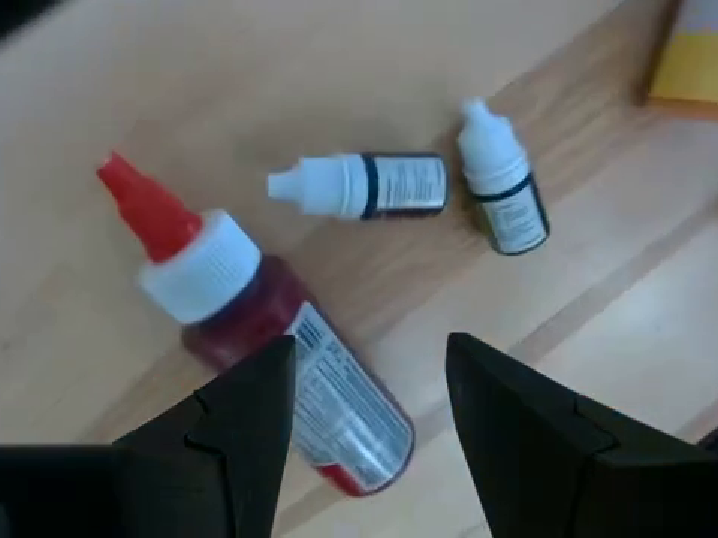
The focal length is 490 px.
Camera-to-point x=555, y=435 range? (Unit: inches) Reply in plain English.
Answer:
That's 2.5 in.
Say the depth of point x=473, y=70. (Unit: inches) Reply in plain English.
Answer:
Approximately 5.8 in.
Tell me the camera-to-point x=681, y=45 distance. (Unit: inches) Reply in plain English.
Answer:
It's roughly 5.6 in from the lens.
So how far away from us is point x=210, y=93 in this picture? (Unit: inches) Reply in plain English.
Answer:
It's 4.9 in away.
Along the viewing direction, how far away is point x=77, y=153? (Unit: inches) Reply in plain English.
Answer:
Looks like 4.6 in.
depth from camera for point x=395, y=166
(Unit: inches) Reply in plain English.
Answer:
It's 5.2 in away.
